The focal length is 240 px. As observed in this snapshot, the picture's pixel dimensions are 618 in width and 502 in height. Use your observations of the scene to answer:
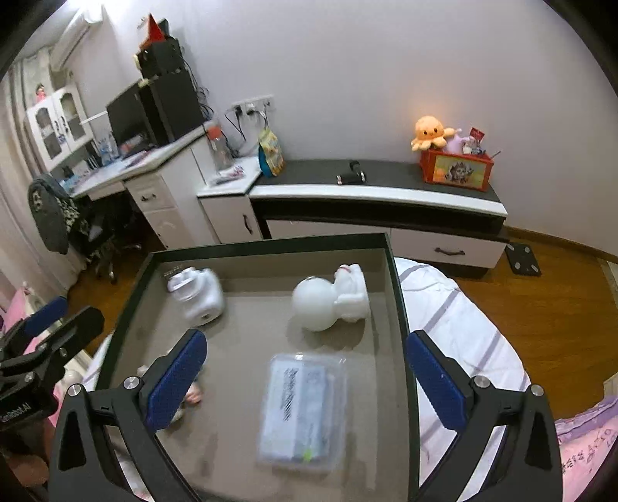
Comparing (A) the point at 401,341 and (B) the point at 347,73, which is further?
(B) the point at 347,73

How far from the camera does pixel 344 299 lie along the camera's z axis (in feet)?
0.62

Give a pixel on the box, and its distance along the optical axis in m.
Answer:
(398, 294), 0.175 m

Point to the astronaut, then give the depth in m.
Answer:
[332, 299], 0.193 m

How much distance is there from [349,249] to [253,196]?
907mm

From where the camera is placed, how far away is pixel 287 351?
21.2cm

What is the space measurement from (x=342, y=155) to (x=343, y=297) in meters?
1.15

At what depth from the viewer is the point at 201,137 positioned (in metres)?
1.05

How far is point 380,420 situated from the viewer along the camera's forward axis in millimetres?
154

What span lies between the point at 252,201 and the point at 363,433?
42.12 inches

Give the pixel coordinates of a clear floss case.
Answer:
(303, 409)

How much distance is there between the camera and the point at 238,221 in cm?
118.1

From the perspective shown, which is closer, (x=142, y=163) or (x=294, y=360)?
(x=294, y=360)

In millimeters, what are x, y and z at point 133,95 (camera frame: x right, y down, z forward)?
(-1025, -1016, 862)

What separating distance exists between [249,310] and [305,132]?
1.13 metres

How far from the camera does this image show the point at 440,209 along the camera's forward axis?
32.76 inches

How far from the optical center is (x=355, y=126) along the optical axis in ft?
3.33

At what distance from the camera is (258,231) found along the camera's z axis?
1204mm

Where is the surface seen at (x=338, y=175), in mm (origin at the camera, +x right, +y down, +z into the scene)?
(159, -410, 1032)

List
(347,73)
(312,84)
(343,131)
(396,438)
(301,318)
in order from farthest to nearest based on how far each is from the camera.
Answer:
(343,131) > (312,84) > (347,73) > (301,318) > (396,438)

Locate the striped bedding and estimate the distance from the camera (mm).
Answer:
[456, 321], 198 mm
